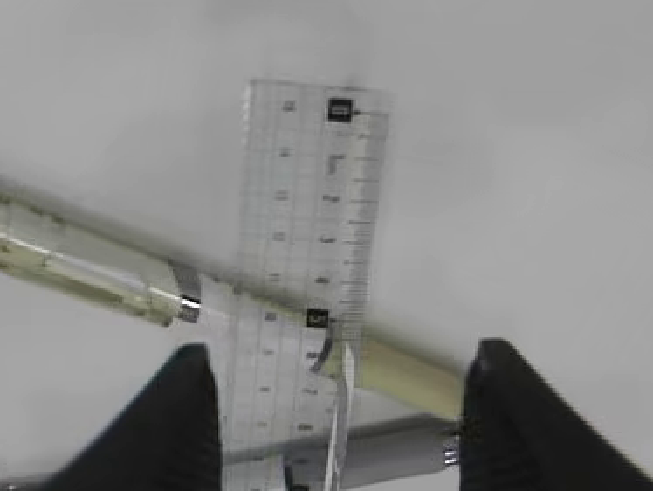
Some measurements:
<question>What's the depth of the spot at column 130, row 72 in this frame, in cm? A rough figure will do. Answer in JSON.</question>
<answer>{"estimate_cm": 18}</answer>
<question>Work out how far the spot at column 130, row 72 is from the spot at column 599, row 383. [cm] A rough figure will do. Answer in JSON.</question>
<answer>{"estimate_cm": 14}</answer>
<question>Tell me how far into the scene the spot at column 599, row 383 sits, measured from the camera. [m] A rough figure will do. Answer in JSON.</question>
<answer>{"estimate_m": 0.22}</answer>
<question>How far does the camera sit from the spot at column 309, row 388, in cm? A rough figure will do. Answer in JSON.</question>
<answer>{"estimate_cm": 21}</answer>
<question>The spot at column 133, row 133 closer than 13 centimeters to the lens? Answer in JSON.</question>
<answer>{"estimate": false}</answer>
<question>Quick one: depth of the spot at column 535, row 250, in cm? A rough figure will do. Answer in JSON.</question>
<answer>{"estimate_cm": 20}</answer>
